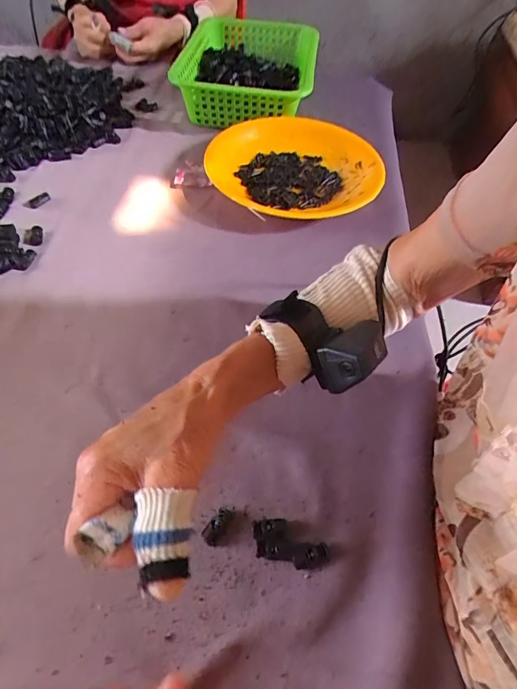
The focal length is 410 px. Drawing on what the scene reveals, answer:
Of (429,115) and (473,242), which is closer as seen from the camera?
(473,242)

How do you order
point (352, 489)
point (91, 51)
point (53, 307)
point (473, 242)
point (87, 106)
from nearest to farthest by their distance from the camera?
point (473, 242)
point (352, 489)
point (53, 307)
point (87, 106)
point (91, 51)

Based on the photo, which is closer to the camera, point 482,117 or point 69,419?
point 69,419

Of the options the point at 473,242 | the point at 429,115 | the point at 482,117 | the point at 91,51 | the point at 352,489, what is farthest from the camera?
the point at 429,115

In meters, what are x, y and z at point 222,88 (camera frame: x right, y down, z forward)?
(-0.056, -0.397, 0.640)

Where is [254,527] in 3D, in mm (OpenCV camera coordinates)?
(-3, 142, 321)

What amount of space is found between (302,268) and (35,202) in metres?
0.363

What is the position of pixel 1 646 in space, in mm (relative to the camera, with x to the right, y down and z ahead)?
(-171, 202, 276)

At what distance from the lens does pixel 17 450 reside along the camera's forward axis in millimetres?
359

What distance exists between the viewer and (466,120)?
1401 millimetres

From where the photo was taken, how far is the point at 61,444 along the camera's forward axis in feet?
1.188

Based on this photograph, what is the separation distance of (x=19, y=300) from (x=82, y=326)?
0.080m

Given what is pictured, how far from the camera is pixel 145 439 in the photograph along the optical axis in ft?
0.720

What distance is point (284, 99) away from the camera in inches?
25.06

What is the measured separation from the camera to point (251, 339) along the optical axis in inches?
11.10

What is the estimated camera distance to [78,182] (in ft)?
2.008

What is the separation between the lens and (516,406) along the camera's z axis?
23.2 centimetres

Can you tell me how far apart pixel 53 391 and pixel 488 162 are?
39.4cm

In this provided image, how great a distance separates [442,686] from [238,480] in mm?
191

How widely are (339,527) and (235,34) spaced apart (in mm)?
888

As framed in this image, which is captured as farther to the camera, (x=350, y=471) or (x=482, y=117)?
(x=482, y=117)

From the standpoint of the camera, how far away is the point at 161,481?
0.207 meters

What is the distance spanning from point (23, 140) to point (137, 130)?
0.585 ft
